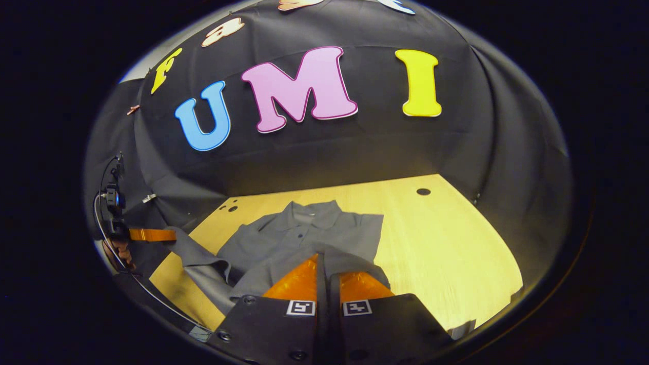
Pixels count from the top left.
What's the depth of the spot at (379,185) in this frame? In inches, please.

25.0 inches.

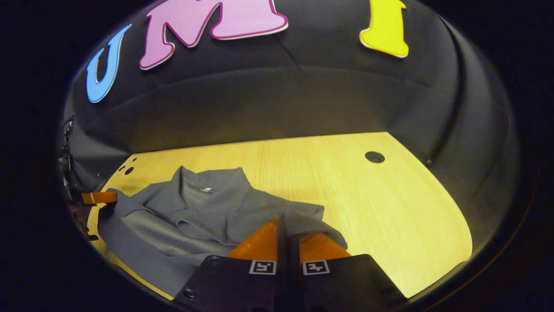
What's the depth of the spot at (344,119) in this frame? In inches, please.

15.4 inches.

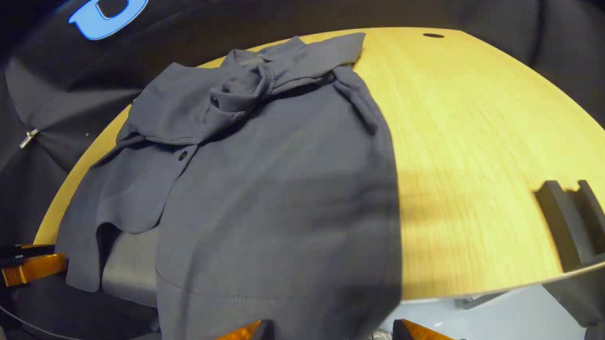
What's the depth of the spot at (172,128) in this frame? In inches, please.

11.4 inches.

